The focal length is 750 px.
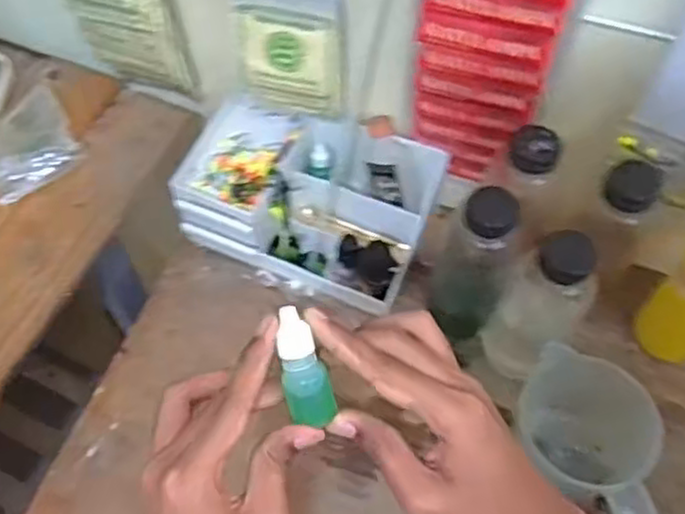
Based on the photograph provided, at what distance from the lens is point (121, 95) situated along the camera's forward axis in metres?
0.783

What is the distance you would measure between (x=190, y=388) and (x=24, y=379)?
78.4 centimetres

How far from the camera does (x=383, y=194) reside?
2.457 ft

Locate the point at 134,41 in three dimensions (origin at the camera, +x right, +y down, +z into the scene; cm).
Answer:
(-19.6, -20.3, 68.9)

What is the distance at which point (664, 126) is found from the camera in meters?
0.590

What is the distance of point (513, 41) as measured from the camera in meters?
0.562

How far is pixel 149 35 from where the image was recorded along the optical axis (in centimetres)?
68.3

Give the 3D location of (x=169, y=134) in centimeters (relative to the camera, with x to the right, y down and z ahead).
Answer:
(-18.1, -12.8, 76.9)

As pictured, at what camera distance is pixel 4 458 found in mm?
1035

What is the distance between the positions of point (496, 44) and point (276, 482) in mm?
366

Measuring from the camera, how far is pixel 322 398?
375 mm

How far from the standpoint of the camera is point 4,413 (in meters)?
1.047

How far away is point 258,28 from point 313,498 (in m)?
0.406

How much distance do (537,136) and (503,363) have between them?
208mm

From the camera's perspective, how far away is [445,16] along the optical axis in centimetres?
56.2

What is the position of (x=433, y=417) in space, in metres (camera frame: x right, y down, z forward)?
(0.041, 0.075, 0.362)

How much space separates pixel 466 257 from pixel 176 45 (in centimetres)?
33.6

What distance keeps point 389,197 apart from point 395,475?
1.341 feet
